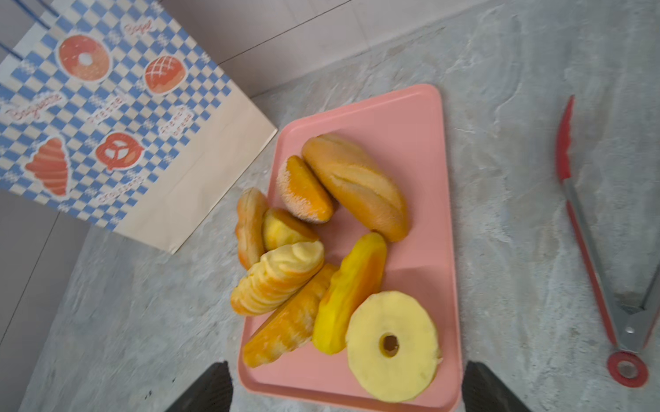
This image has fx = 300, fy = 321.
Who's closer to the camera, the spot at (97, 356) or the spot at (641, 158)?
The spot at (641, 158).
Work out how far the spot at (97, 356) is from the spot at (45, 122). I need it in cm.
Approx. 38.1 centimeters.
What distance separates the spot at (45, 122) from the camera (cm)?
Approx. 36.4 centimeters.
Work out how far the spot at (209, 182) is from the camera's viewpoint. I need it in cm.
Approx. 50.8 centimeters.
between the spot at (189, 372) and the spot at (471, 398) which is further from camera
The spot at (189, 372).
